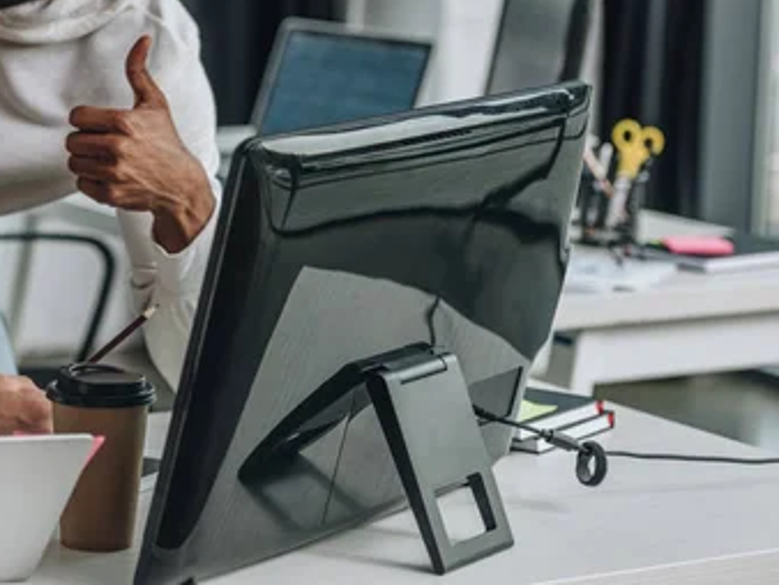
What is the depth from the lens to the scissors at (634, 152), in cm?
405.1
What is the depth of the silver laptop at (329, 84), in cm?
460.0
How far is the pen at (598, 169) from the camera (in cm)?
406.7
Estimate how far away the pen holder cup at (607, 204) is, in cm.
404.1
